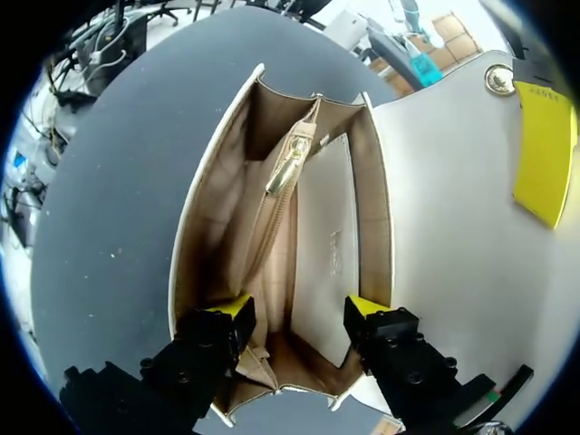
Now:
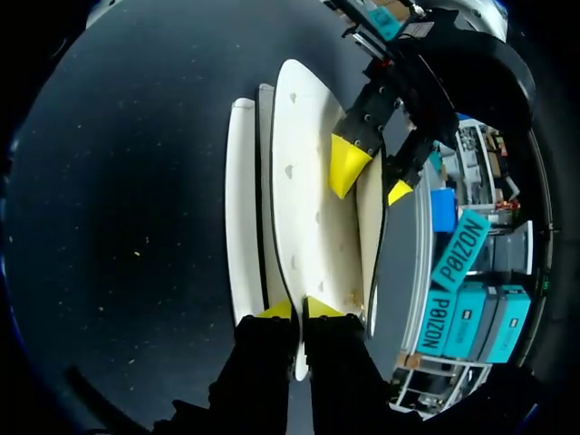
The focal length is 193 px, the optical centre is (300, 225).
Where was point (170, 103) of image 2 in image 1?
[152, 162]
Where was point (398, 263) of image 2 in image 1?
hidden
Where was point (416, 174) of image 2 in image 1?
moved
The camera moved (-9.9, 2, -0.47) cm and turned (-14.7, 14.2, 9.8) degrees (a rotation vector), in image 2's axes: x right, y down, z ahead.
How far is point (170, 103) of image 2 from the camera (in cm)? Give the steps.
Match in image 1: (152, 162)
Lens distortion: too large to triangulate
Estimated depth: about 8.8 cm
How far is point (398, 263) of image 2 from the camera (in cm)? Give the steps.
Match in image 1: hidden, so can't triangulate
Estimated depth: about 33.7 cm
